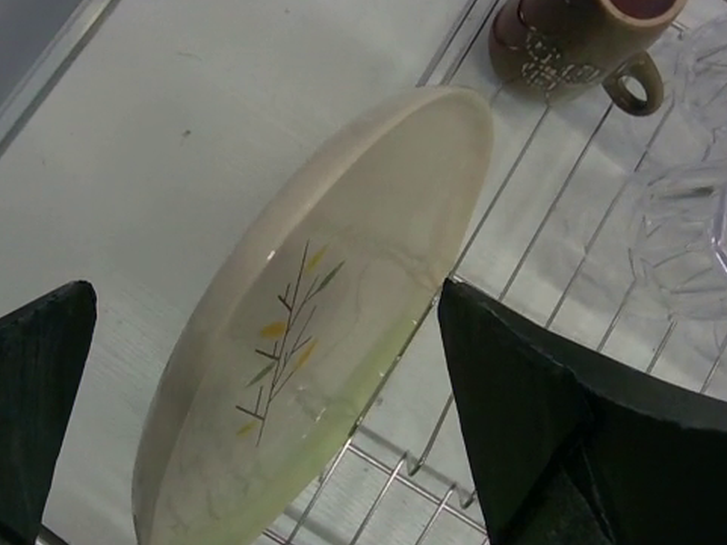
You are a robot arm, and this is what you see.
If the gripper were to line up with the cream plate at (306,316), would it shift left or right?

Going by the photo, right.

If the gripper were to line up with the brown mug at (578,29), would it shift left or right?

Going by the photo, right.

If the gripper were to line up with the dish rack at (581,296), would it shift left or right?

Going by the photo, right.

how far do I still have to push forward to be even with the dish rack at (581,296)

Roughly 11.6 centimetres.

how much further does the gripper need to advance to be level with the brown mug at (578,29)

15.5 centimetres.

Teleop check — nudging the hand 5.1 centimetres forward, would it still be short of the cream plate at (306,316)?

nope

